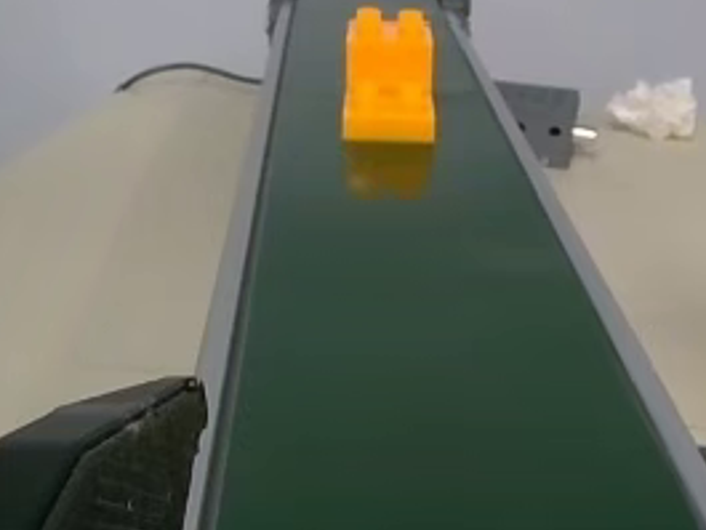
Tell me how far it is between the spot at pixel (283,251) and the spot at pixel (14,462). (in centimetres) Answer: About 18.4 centimetres.
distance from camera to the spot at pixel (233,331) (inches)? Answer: About 8.5 inches.
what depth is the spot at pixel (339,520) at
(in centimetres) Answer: About 15.9 centimetres.
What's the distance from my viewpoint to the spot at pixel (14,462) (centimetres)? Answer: About 7.9 centimetres.
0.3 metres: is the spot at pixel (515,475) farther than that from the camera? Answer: No.
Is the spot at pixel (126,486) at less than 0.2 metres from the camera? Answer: Yes.
